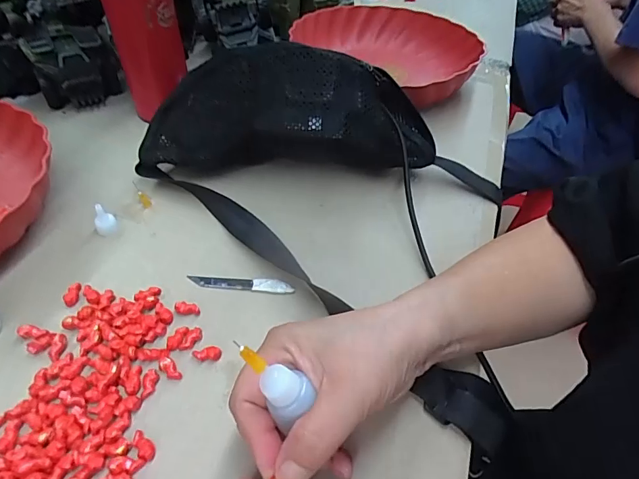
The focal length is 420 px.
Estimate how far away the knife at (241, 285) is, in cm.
32.5
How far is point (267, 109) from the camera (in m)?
0.350
